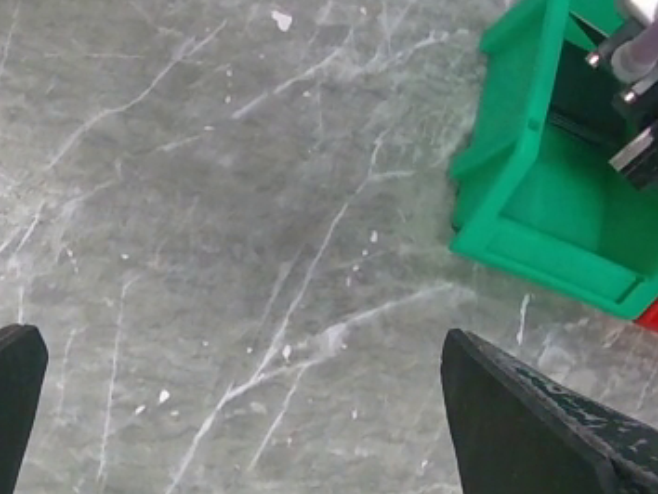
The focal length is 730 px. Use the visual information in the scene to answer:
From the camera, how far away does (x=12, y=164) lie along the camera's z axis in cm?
34.8

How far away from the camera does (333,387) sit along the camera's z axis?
0.382 meters

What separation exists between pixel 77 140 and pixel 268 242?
112mm

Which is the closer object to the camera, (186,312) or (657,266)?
(186,312)

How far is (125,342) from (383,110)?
0.200 meters

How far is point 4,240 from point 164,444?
12.5 cm

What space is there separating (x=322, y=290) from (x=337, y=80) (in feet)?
0.408

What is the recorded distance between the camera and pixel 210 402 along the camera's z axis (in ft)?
1.172

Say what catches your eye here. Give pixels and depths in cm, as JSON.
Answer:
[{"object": "green bin", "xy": [551, 179], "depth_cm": 46.3}]

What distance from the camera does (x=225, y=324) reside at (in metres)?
0.369

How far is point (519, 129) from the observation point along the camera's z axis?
0.369m

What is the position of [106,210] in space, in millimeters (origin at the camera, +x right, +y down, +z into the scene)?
(-112, -18, 360)

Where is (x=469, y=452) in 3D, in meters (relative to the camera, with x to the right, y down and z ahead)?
(0.025, 0.038, 0.135)

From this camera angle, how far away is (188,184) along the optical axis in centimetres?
37.8

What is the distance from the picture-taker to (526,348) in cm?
43.0

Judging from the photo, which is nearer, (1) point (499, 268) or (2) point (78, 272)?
(2) point (78, 272)

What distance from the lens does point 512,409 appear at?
0.115 meters

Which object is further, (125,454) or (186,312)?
(186,312)
